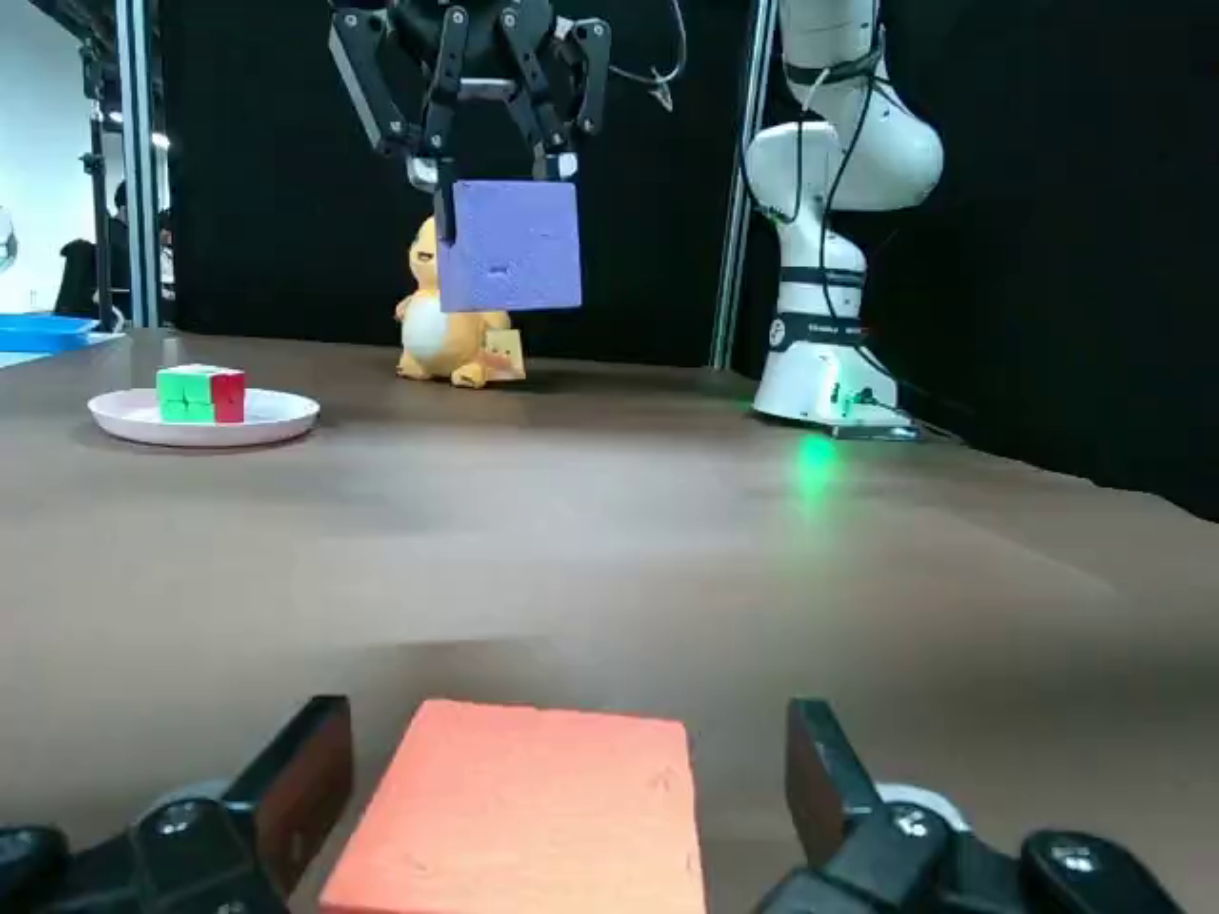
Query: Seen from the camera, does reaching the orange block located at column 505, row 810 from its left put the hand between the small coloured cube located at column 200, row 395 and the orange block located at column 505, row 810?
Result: yes
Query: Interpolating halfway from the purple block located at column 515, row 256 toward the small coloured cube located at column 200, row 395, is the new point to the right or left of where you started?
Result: left
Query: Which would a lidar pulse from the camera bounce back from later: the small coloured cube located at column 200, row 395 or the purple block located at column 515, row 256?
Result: the small coloured cube
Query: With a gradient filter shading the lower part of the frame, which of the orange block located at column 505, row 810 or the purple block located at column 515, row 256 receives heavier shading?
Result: the orange block
